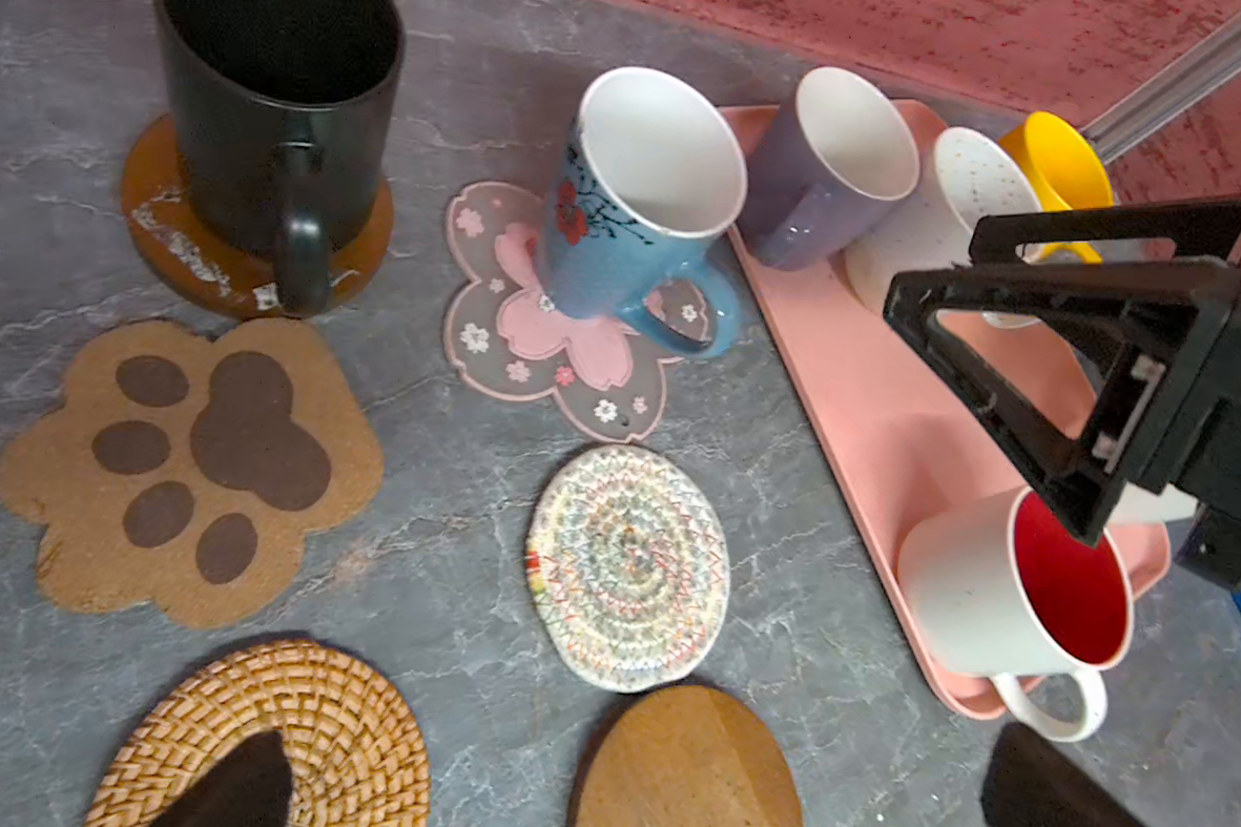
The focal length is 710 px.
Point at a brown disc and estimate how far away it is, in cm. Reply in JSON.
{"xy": [160, 230], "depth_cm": 29.8}
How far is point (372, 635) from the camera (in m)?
0.286
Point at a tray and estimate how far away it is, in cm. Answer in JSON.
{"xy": [869, 414], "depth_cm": 44.6}
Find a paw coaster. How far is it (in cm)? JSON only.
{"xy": [189, 470], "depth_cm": 27.5}
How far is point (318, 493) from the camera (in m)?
0.291
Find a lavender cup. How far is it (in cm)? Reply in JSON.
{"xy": [827, 176], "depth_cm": 38.2}
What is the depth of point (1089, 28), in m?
0.638
